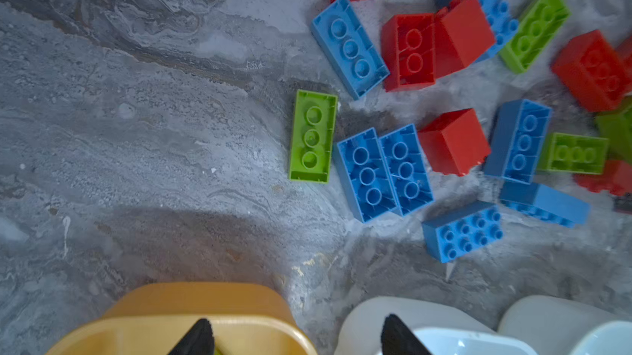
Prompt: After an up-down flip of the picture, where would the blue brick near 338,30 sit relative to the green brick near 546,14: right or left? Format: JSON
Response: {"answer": "left"}

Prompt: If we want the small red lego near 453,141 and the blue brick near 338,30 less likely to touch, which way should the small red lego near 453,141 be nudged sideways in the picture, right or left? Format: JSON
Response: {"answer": "right"}

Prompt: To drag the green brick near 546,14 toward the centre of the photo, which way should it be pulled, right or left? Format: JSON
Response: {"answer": "left"}

